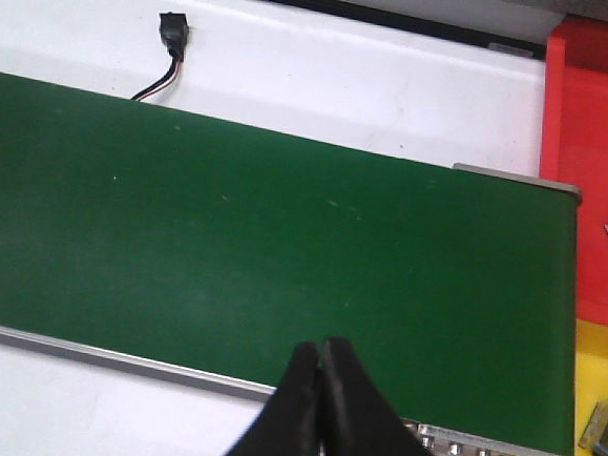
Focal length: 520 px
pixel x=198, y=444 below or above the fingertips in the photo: below
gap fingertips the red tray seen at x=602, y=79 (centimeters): 43
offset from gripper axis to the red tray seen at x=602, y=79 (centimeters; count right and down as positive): (23, -4)
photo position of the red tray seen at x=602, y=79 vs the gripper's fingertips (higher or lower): higher
